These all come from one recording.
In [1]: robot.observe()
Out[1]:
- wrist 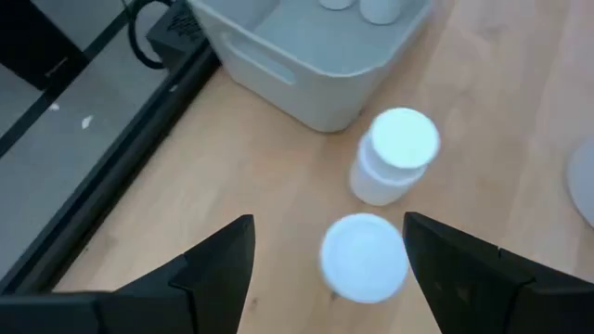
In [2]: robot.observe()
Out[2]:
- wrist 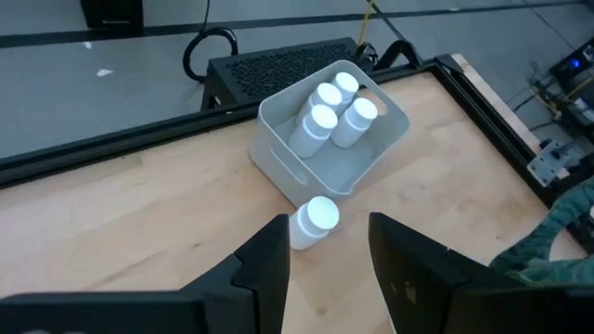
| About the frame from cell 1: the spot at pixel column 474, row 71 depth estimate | 25.2cm |
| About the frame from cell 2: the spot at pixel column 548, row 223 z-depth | 25.2cm |
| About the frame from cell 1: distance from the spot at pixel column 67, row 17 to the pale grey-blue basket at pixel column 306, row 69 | 176.2cm |
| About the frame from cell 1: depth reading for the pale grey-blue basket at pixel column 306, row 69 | 16.1cm |
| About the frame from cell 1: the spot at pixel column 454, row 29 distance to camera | 26.8cm |
